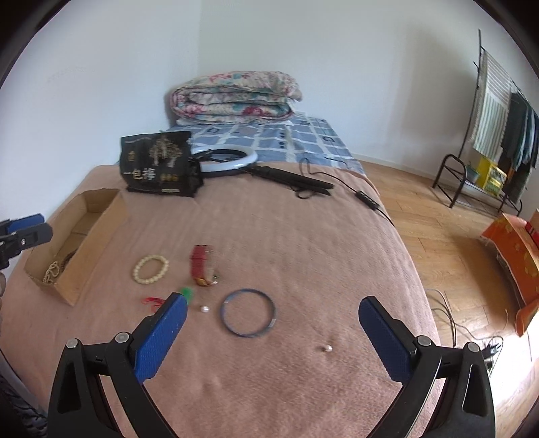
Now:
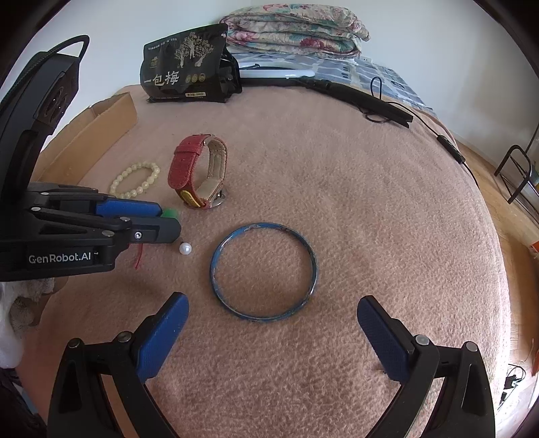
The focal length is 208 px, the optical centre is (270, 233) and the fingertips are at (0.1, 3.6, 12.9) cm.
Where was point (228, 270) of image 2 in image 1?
[231, 316]
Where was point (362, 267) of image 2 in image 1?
[298, 302]
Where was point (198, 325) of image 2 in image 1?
[222, 345]
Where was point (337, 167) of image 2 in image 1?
[278, 247]
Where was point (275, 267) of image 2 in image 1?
[254, 310]
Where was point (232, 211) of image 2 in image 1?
[225, 285]
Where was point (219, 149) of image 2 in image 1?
[210, 250]
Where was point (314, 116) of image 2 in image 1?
[260, 205]
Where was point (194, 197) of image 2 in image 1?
[205, 281]
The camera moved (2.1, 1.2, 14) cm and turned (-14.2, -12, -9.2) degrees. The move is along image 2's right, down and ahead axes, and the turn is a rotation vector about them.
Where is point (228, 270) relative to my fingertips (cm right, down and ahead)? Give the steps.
Match in image 1: (231, 316)
Lens distortion: too large to triangulate
Depth ≈ 13.5 cm
Right of the camera = (x - centre x) × depth / focal length = (228 - 270) × 13.5 / 208 = -2.7 cm
Down from the camera = (y - centre y) × depth / focal length = (270 - 233) × 13.5 / 208 = 2.4 cm
From the fingertips = (right, down, depth) - fingertips = (-2.7, 2.4, 13.5) - (0.1, 3.6, 12.9) = (-2.8, -1.2, 0.6) cm
Is that point where the fingertips would close? maybe
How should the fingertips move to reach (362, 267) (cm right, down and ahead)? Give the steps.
Match in image 1: (298, 302)
Lens distortion: too large to triangulate
Depth ≈ 13.4 cm
Right of the camera ≈ 6.4 cm
Down from the camera ≈ 2.3 cm
From the fingertips = (right, down, depth) - fingertips = (6.4, 2.3, 13.4) - (0.1, 3.6, 12.9) = (6.3, -1.3, 0.5) cm
Is that point where the fingertips would close? no
